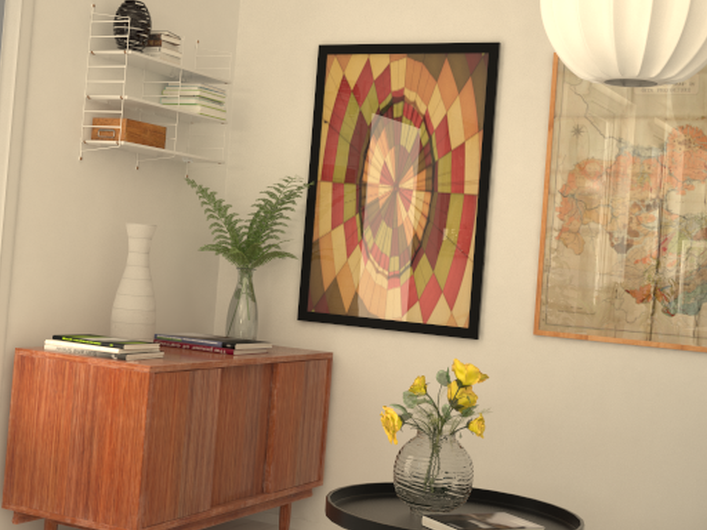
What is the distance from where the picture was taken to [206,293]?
513cm

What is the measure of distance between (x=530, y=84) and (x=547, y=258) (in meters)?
0.66

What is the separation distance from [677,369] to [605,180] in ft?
2.35

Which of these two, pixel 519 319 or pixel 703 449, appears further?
pixel 519 319

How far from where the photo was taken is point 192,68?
16.1 feet

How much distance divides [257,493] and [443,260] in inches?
44.4

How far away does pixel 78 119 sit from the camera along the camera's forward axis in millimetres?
4282

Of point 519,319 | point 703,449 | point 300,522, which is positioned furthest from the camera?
point 300,522

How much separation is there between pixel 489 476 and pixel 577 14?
1.97 meters

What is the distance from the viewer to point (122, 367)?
383cm

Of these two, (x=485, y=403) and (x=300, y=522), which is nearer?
(x=485, y=403)

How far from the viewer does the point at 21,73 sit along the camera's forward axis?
3987 millimetres

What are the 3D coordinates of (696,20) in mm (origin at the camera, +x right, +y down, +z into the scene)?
(930, -666, 3343)

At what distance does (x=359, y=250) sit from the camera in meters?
4.89

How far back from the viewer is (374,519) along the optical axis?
3610 mm

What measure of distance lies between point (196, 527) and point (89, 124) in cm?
146

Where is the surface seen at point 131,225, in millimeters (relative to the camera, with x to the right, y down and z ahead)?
(-783, -139, 4294)

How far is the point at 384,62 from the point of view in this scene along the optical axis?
4866 mm

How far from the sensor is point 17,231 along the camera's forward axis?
4044mm

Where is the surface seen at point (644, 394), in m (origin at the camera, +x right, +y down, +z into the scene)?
(1.03, 0.46, 4.41)

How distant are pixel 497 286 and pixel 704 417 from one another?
0.87m

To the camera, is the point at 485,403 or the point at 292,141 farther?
the point at 292,141

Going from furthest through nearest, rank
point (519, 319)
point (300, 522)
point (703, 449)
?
1. point (300, 522)
2. point (519, 319)
3. point (703, 449)
